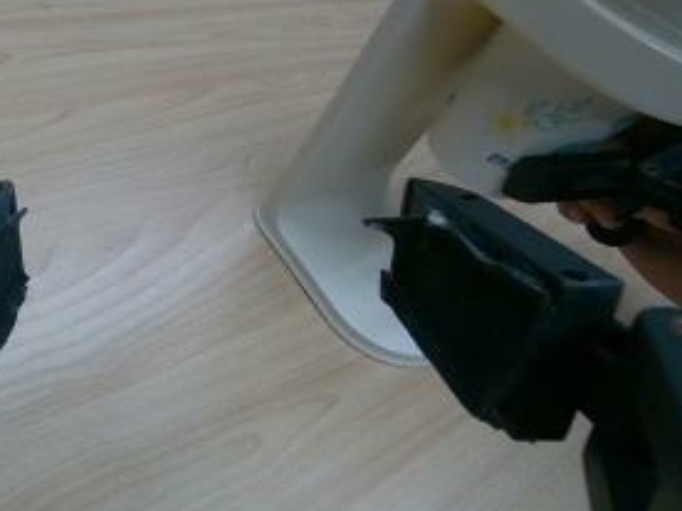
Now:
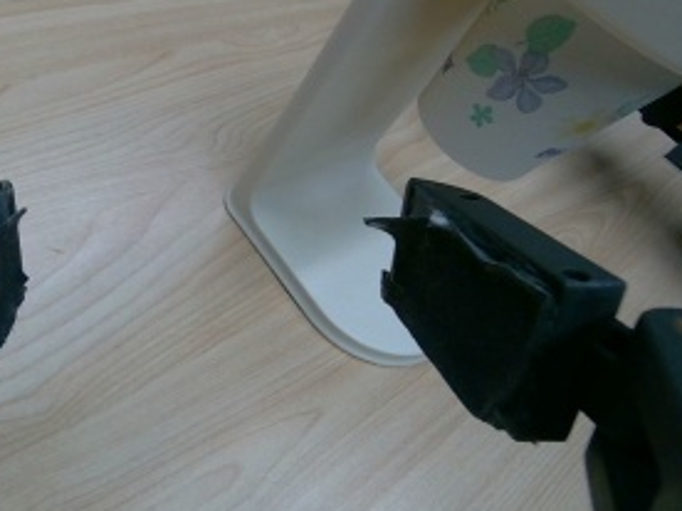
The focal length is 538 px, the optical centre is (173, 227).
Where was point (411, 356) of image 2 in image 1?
[420, 357]
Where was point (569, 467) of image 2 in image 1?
[568, 468]
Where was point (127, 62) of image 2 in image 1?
[171, 96]
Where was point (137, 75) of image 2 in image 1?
[180, 107]
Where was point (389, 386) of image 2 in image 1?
[399, 383]
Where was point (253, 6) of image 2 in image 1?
[283, 52]
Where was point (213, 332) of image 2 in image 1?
[241, 323]
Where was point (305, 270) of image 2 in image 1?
[324, 276]
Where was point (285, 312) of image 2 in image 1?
[305, 312]
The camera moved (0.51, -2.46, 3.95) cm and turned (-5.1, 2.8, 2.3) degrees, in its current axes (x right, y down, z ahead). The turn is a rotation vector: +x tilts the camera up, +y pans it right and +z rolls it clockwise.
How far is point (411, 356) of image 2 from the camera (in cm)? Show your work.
In image 1: (420, 357)
Lens distortion: small
Corrected for the turn = (420, 357) rotated by (5.1, -2.8, -2.3) degrees = (389, 296)
Parallax in y = 296 − 356 = -60 px
Pixels from centre = 296 − 227 = 69 px
Depth = (focal length × move down − pixels from centre × move ahead) / parallax = (538 × (-2.46) − 69 × 3.95) / (-60) = (-1323.48 − 272.55) / (-60) = -1596.03 / (-60) = 26.6 cm
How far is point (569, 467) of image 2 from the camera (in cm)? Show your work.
In image 1: (568, 468)
Lens distortion: small
Corrected for the turn = (568, 468) rotated by (5.1, -2.8, -2.3) degrees = (525, 391)
Parallax in y = 391 − 467 = -76 px
Pixels from centre = 391 − 227 = 164 px
Depth = (focal length × move down − pixels from centre × move ahead) / parallax = (538 × (-2.46) − 164 × 3.95) / (-76) = (-1323.48 − 647.8) / (-76) = -1971.28 / (-76) = 25.9 cm
